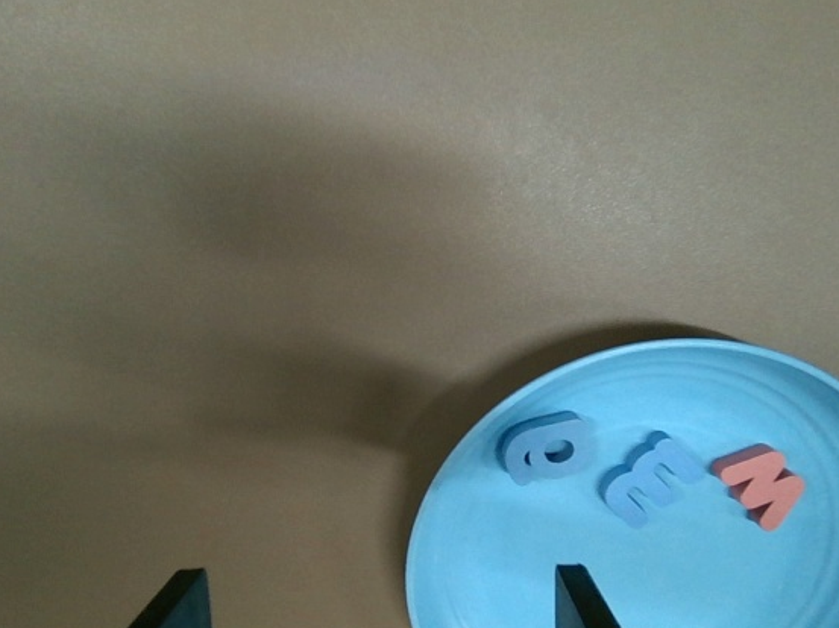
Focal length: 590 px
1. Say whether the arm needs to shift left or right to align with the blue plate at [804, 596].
right
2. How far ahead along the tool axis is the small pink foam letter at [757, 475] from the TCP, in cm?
6.3 cm
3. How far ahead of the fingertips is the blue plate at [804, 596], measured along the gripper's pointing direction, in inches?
2.9 in
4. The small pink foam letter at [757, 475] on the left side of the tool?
no
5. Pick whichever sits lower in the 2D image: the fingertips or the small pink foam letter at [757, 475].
the fingertips
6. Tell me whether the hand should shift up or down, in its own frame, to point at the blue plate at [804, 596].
down
